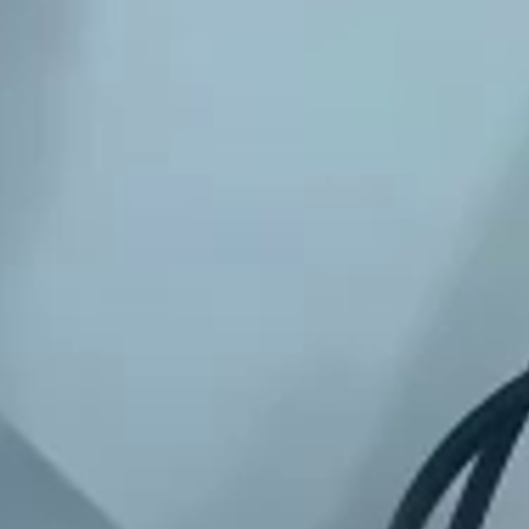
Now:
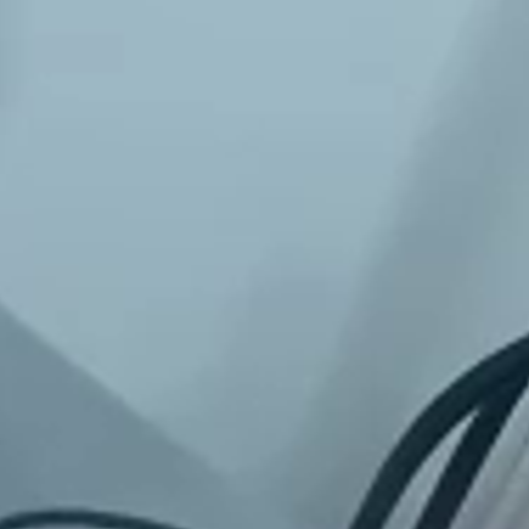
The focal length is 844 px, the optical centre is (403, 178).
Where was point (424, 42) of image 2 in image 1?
[469, 149]
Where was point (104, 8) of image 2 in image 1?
[153, 128]
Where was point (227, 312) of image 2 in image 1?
[258, 417]
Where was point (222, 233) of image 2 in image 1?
[257, 341]
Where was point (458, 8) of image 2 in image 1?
[504, 115]
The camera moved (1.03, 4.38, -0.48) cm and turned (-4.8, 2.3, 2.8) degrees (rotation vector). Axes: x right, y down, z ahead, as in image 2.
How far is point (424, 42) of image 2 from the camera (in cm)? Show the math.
In image 1: (469, 149)
Lens distortion: small
Without the rotation = (469, 149) rotated by (4.8, -2.3, -2.8) degrees = (432, 76)
Shift in y = 76 - 42 = 34 px
Pixels from centre = 76 - 178 = -102 px
Depth = (focal length * move down - pixels from centre * move ahead) / shift = (844 * 4.38 - (-102) * (-0.48)) / 34 = (3696.72 - 48.96) / 34 = 3647.76 / 34 = 107.3 cm
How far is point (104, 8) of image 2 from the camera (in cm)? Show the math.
In image 1: (153, 128)
Lens distortion: too large to triangulate
Depth by eye: about 54.6 cm
